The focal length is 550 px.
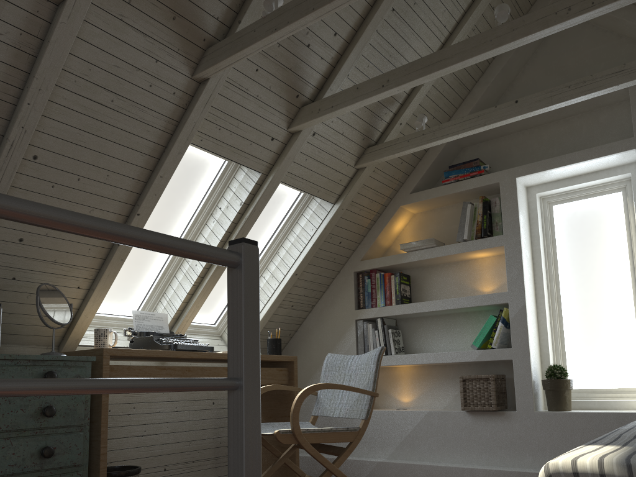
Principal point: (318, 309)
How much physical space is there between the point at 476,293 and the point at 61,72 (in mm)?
2526

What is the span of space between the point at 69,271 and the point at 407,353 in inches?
84.7

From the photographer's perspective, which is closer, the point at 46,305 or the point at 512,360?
the point at 46,305

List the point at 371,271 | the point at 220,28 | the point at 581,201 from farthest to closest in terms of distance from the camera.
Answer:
the point at 371,271
the point at 581,201
the point at 220,28

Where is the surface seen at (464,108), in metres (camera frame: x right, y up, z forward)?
(0.91, 1.24, 3.37)

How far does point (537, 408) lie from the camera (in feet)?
9.86

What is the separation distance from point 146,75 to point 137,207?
579 mm

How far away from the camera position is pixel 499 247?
3.18 m

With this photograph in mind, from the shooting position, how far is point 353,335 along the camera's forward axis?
3705 mm

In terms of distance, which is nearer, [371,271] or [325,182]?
[325,182]

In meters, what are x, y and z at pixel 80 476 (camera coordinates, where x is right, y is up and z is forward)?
(-0.95, -0.67, 2.19)

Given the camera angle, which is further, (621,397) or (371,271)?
(371,271)

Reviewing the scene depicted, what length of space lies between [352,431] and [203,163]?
1.58 m

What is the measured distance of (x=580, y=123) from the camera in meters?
3.14

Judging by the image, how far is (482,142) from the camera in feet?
11.4

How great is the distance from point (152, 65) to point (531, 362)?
93.4 inches

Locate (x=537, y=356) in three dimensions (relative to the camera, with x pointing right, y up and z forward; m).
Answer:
(1.25, -0.27, 3.11)

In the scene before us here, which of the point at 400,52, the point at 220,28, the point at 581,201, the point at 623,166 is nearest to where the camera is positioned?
the point at 220,28

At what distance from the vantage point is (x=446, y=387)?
3.48 m

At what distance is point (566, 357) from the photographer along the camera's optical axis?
317 centimetres

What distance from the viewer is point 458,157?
3583 millimetres

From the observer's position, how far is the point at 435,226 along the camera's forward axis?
3.64 m

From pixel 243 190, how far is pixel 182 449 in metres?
1.59
